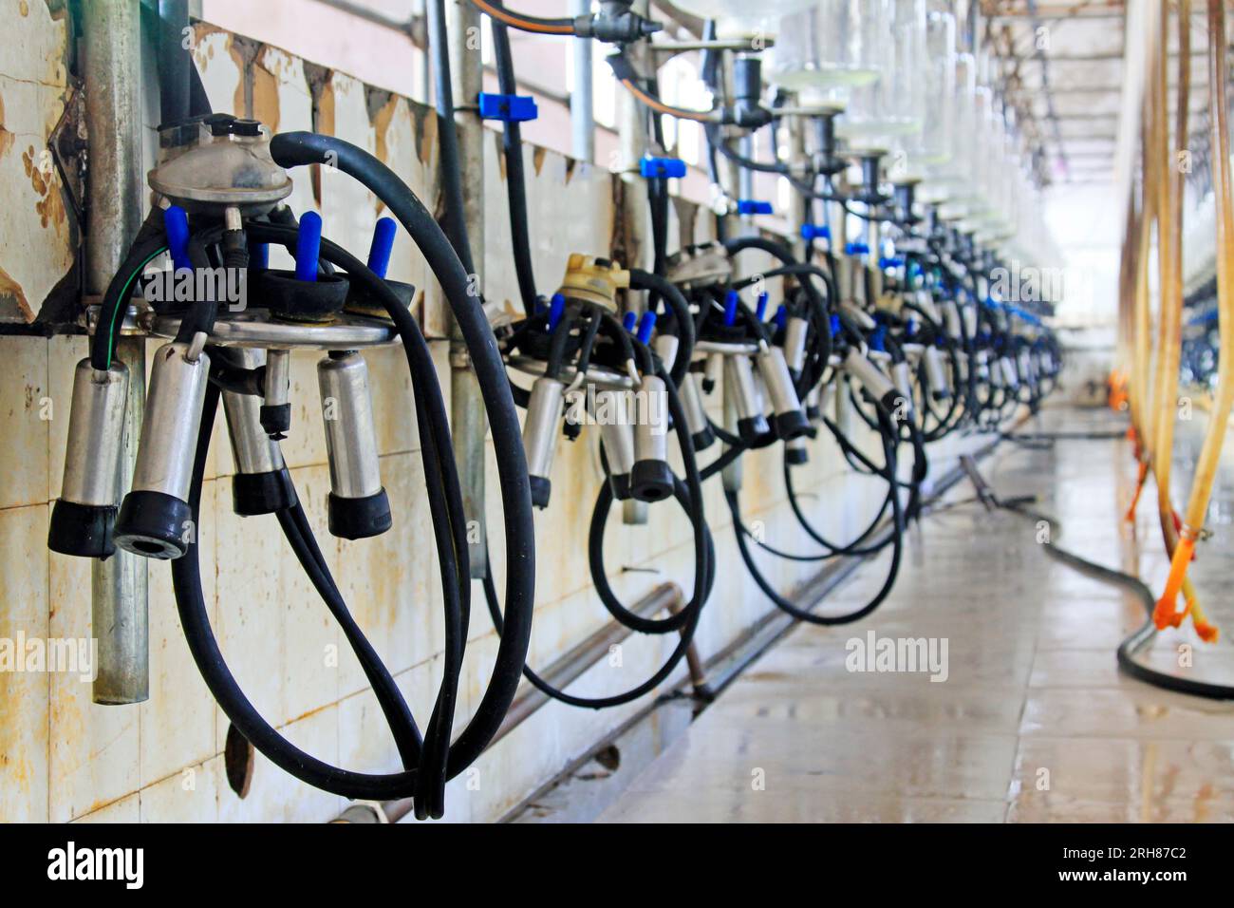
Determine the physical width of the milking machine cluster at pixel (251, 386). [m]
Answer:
0.35 m.
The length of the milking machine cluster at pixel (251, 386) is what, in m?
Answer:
0.55 m.
